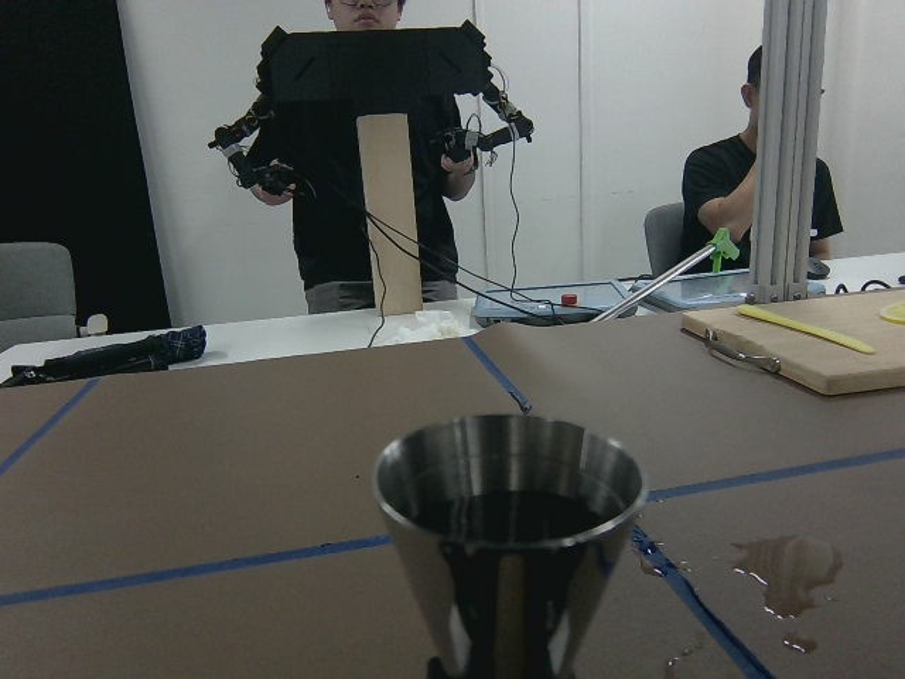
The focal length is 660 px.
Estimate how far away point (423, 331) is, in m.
1.107
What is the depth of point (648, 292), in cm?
121.4
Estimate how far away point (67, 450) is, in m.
0.520
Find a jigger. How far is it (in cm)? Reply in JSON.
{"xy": [519, 583], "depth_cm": 16.5}
